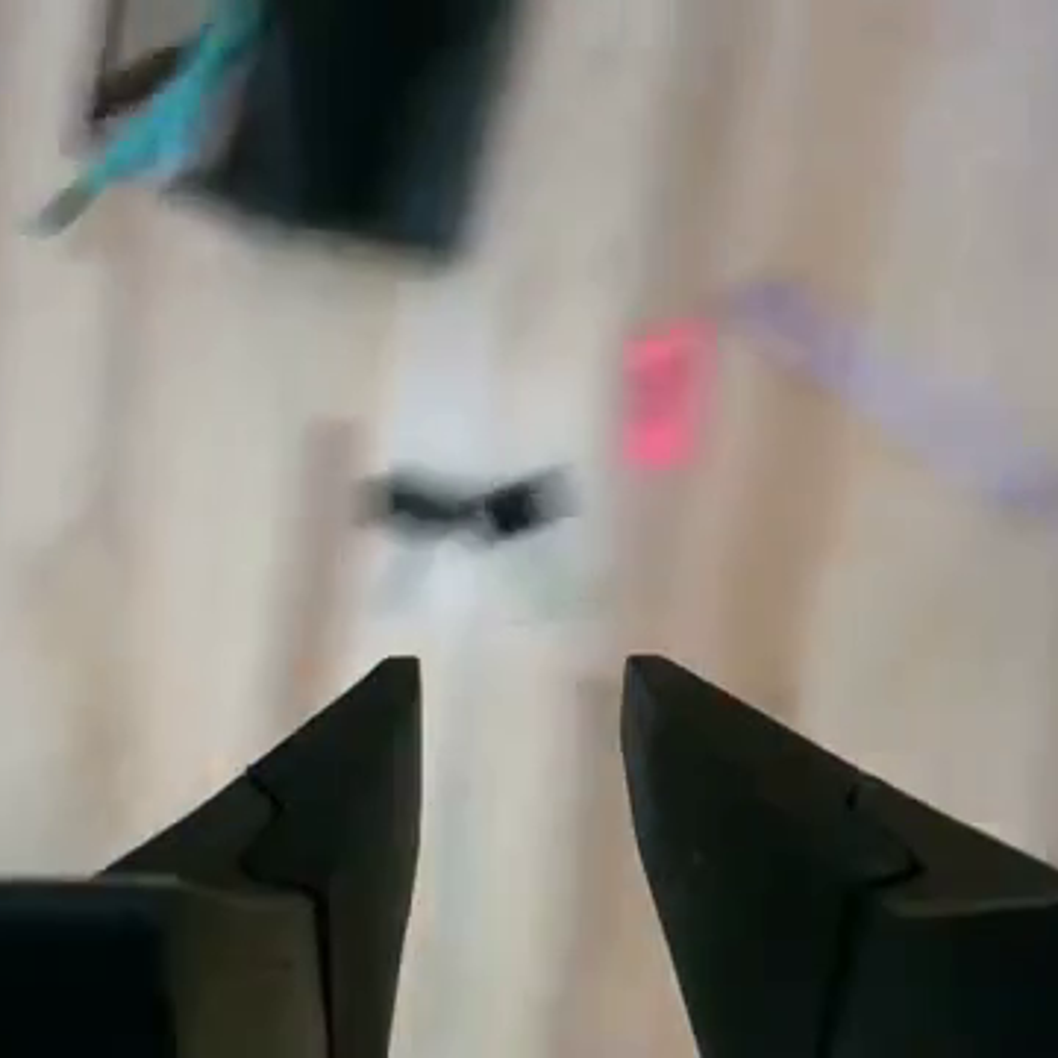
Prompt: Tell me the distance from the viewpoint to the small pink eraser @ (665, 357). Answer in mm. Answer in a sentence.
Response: The camera sees the small pink eraser @ (665, 357) at a depth of 356 mm.

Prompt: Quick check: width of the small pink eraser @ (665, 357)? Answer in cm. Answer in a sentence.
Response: The small pink eraser @ (665, 357) is approximately 2.7 cm in width.

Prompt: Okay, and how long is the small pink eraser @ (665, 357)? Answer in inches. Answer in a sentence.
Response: The length of the small pink eraser @ (665, 357) is about 2.1 in.

